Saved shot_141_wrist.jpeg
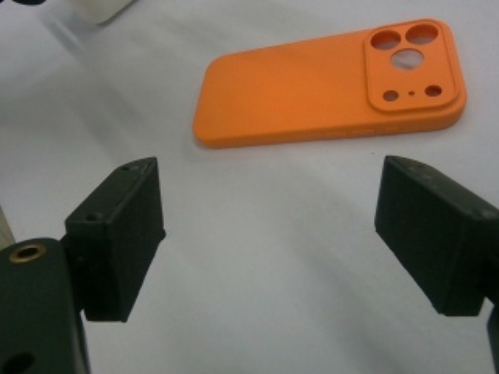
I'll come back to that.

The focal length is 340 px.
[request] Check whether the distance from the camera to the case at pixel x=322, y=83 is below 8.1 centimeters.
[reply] no
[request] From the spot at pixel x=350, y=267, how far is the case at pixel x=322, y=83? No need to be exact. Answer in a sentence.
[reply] I get 11 centimeters.
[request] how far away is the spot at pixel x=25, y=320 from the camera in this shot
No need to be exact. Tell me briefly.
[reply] 5 centimeters or so.
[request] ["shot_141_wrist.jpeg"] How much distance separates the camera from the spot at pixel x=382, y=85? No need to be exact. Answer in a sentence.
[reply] It's roughly 18 centimeters from the lens.
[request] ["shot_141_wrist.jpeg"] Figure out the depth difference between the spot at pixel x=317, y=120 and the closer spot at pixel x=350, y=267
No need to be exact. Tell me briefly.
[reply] About 3 centimeters further away.
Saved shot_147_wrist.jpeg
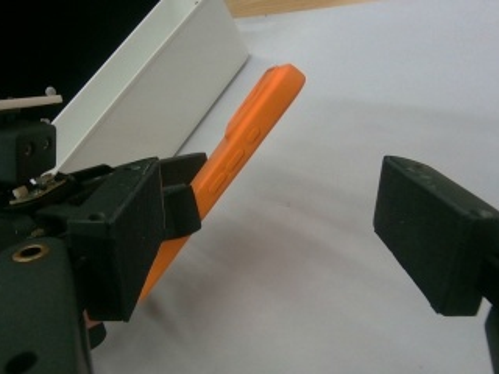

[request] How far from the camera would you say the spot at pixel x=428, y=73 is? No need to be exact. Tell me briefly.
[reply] 27 centimeters or so.
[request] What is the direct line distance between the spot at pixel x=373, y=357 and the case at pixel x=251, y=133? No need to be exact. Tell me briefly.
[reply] Close to 14 centimeters.
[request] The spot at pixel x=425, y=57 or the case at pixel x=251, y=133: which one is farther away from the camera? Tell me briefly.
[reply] The spot at pixel x=425, y=57, I'd say.
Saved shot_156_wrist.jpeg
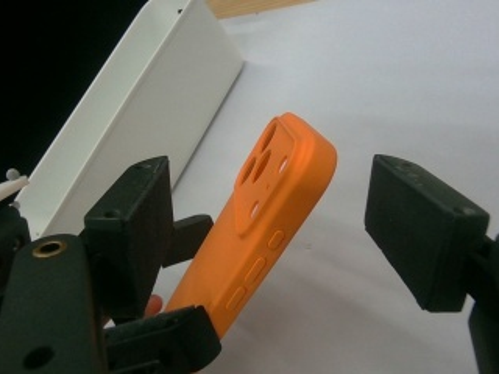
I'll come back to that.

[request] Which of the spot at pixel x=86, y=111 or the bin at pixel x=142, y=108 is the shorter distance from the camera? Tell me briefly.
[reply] Should be the bin at pixel x=142, y=108.
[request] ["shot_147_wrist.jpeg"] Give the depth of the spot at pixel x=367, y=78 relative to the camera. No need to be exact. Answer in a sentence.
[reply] It's about 31 centimeters away.
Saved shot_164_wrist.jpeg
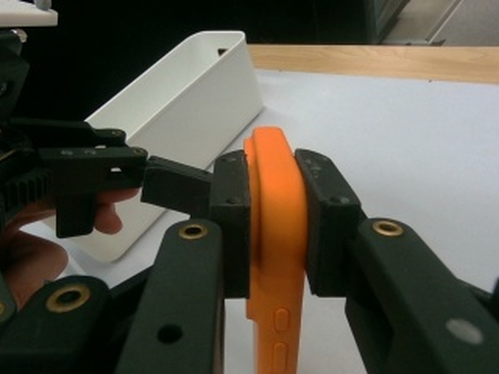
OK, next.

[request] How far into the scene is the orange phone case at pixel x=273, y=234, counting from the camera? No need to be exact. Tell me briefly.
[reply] 9 centimeters.
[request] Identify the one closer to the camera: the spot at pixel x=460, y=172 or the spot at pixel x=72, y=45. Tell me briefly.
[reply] The spot at pixel x=460, y=172, it seems.
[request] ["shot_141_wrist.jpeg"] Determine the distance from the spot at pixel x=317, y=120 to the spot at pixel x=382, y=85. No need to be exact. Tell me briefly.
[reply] Around 4 centimeters.
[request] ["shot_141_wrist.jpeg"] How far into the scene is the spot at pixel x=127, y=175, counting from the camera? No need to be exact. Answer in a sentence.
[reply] The camera is 9 centimeters from the spot at pixel x=127, y=175.
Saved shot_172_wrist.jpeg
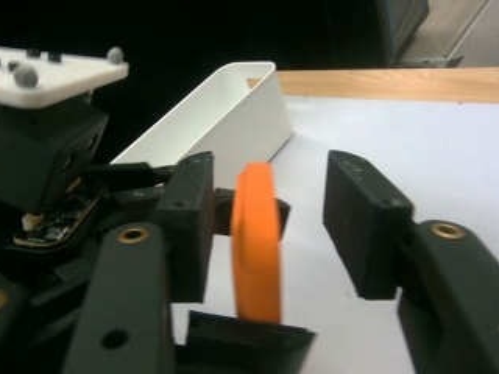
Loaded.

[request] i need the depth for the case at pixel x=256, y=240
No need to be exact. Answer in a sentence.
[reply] It's about 10 centimeters away.
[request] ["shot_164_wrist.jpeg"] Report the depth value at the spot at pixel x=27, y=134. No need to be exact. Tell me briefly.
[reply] Looks like 15 centimeters.
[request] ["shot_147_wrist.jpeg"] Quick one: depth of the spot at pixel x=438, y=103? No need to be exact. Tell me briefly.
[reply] 25 centimeters or so.
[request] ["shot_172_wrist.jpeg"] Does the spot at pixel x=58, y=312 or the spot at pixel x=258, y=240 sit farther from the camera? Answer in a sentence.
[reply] The farther one is the spot at pixel x=258, y=240.
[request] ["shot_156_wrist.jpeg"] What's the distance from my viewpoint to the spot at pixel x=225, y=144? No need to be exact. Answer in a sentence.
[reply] I'd estimate 34 centimeters.
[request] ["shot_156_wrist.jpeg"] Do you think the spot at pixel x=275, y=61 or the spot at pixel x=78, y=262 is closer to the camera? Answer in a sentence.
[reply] Pretty sure it's the spot at pixel x=78, y=262.
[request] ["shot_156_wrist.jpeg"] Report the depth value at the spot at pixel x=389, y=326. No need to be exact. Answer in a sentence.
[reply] That's 19 centimeters.
